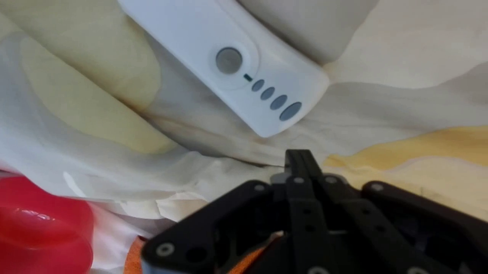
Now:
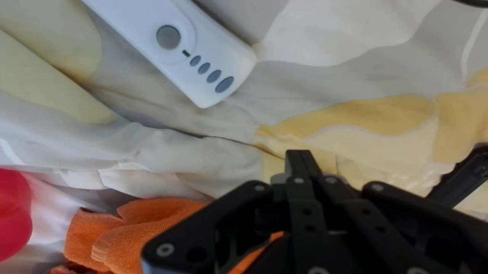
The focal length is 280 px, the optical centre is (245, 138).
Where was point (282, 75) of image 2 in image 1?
[360, 97]
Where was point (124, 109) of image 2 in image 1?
[182, 138]
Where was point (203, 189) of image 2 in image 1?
hidden
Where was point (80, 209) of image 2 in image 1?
[137, 237]
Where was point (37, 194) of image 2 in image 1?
[100, 222]
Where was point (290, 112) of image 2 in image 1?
[368, 140]
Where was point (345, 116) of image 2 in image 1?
[442, 146]
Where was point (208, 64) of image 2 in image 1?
[272, 88]
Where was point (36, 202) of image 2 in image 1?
[99, 229]
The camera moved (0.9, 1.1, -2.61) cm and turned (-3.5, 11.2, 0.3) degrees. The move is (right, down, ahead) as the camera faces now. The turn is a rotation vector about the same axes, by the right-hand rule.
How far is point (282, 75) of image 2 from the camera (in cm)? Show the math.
Same point in image 1: (360, 97)
Lens distortion: small
Corrected for the turn = (360, 97) rotated by (3.5, -11.2, -0.3) degrees = (301, 82)
Disparity in x = 301 - 282 = 19 px
Pixels from centre = 301 - 245 = 56 px
Depth = (focal length · move right - pixels from centre · move ahead) / disparity = (280 · 0.9 - 56 · (-2.61)) / 19 = (252 - (-146.16)) / 19 = 398.16 / 19 = 21.0 cm
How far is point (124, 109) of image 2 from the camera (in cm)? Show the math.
Same point in image 1: (182, 138)
Lens distortion: small
Corrected for the turn = (182, 138) rotated by (3.5, -11.2, -0.3) degrees = (121, 121)
Disparity in y = 121 - 109 = 12 px
Pixels from centre = 121 - 138 = -17 px
Depth = (focal length · move down - pixels from centre · move ahead) / disparity = (280 · 1.1 - (-17) · (-2.61)) / 12 = (308 - 44.37) / 12 = 263.63 / 12 = 22.0 cm
